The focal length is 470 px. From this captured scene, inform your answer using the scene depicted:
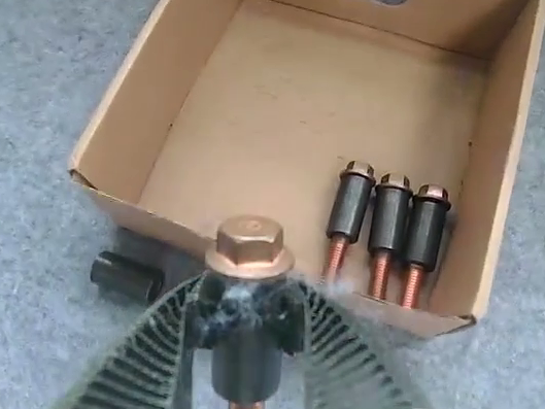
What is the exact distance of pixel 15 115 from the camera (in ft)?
0.965

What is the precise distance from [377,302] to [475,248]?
0.051 meters

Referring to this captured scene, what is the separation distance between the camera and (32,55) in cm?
31.0

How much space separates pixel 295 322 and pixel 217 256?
0.082 ft

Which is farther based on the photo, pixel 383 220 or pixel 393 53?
pixel 393 53

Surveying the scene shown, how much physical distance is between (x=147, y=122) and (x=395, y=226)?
143 mm

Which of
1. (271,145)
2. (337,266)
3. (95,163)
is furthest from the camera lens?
(271,145)

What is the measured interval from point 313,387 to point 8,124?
0.913ft

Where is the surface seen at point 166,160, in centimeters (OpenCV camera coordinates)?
(-6.3, -2.6, 27.8)

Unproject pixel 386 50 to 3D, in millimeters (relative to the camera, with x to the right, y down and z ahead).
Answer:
(74, -99, 297)

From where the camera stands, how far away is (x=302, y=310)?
0.368ft

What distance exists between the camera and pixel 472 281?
0.189 meters

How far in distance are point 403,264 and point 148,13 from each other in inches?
9.14

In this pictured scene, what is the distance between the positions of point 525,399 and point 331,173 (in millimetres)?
149

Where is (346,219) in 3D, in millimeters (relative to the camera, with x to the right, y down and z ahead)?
(38, 8, 241)

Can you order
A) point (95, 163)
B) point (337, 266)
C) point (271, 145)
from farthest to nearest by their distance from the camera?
point (271, 145)
point (337, 266)
point (95, 163)

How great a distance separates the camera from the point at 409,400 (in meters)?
0.083

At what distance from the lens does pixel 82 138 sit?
209 mm

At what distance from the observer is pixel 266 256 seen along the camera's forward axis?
112 millimetres

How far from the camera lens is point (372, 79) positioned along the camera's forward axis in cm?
29.0

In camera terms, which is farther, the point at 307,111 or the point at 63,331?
the point at 307,111

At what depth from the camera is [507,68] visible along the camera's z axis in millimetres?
245

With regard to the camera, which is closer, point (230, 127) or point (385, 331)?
point (385, 331)
